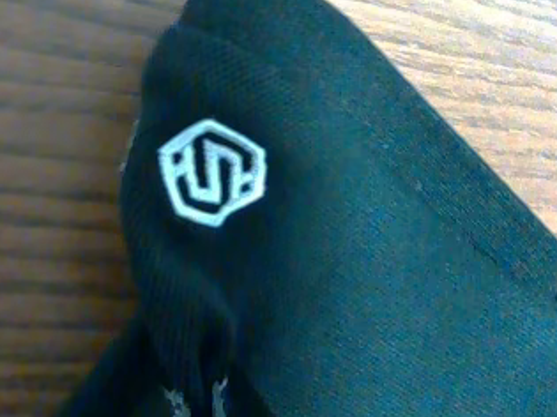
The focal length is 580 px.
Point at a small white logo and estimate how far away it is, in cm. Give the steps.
Location: (211, 189)
Opposite edges: (170, 199), (254, 142)
Span in the image = sqrt((254 - 170)**2 + (199 - 142)**2) = 102 px
Real span ~ 1.9 cm
Depth = focal length * real span / span in the image = 580 * 1.9 / 102 = 10.8 cm
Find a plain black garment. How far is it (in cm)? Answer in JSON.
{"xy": [358, 357], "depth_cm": 11.3}
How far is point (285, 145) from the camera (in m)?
0.110
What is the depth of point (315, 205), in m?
0.112
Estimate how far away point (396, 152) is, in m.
0.124
